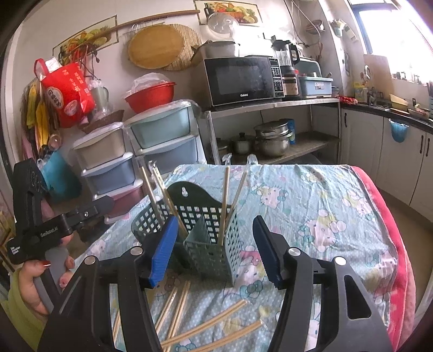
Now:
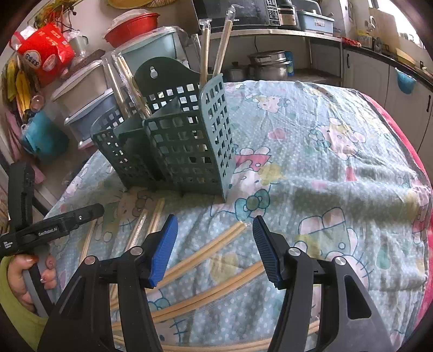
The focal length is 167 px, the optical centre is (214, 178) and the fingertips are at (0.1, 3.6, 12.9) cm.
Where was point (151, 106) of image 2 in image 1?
[181, 214]
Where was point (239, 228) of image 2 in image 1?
[242, 303]
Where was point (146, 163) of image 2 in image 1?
[178, 258]
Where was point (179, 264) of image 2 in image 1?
[203, 324]
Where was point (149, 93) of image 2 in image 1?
[179, 204]
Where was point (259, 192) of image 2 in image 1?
[256, 282]
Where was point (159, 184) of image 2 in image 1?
[185, 270]
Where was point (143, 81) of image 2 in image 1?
[175, 194]
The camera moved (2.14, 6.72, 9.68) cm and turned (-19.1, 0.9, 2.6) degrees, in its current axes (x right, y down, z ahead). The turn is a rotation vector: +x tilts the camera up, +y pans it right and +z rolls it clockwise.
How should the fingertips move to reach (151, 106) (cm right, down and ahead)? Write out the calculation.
Same point in image 1: (181, 214)
Lens distortion: too large to triangulate
Estimated depth ~ 20.4 cm
Right of the camera ~ -8.7 cm
Down from the camera ~ -10.0 cm
Offset = (right, down, depth) - fingertips = (-8.7, -10.0, 20.4) - (0.1, 3.6, 12.9) = (-8.8, -13.6, 7.5) cm
Between the fingers? no
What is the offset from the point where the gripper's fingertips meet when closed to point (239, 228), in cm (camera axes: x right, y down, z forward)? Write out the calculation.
Same point in image 1: (242, 303)
Lens distortion: too large to triangulate
Estimated depth ~ 15.9 cm
Right of the camera ~ 2.4 cm
Down from the camera ~ 5.0 cm
Offset = (right, down, depth) - fingertips = (2.4, 5.0, 15.9) - (0.1, 3.6, 12.9) = (2.3, 1.4, 3.0) cm
Between the fingers? no
